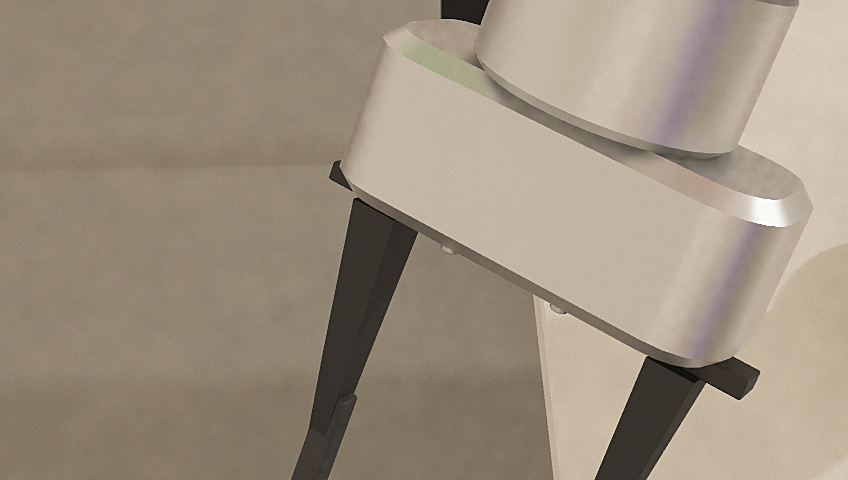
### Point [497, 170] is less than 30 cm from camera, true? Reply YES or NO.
NO

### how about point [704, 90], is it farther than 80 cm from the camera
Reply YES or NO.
NO

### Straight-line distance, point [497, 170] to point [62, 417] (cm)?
135.5

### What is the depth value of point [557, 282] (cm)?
36.8

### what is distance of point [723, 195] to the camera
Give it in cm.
34.8

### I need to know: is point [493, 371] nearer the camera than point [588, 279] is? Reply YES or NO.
NO

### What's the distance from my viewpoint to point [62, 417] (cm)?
164.0

